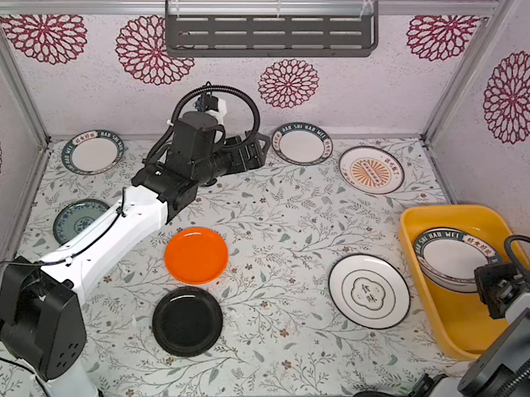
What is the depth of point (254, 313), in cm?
89.5
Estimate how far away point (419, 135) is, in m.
1.283
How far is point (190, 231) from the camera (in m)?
1.022
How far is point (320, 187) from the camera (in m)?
1.135
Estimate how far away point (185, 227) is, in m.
1.041
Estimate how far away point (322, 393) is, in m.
0.797
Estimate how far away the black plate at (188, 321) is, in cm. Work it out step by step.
Physical span ≈ 15.1 cm
Edge pixels: (152, 321), (223, 321)
Apparent span = 223 - 152 = 71 px
Focal length ≈ 410 px
Depth = focal length * physical span / apparent span = 410 * 15.1 / 71 = 87.2 cm
